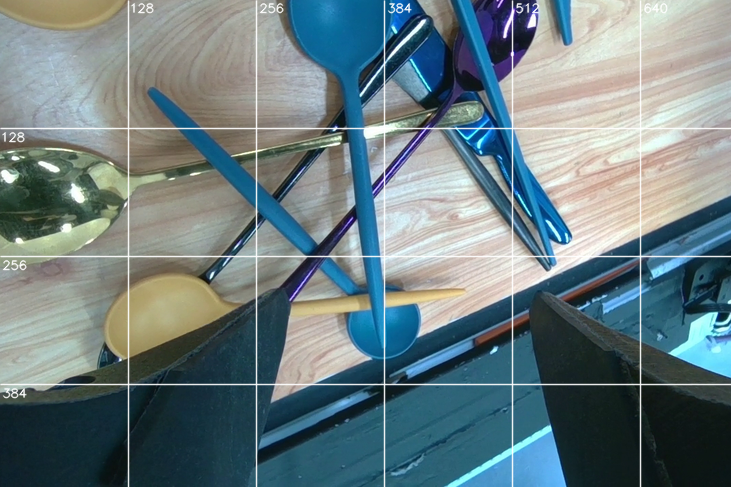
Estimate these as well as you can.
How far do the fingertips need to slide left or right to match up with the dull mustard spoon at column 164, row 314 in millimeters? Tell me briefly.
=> 103 millimeters to the left or so.
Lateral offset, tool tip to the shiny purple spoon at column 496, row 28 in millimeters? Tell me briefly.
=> Something like 38 millimeters to the right.
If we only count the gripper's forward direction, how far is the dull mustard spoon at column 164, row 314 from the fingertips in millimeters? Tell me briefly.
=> Looks like 14 millimeters.
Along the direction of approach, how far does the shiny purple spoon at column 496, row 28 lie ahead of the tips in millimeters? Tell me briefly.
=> I'd say 123 millimeters.
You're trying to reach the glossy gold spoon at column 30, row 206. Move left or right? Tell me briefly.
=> Left for the glossy gold spoon at column 30, row 206.
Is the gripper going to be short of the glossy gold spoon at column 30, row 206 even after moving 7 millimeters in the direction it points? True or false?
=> True
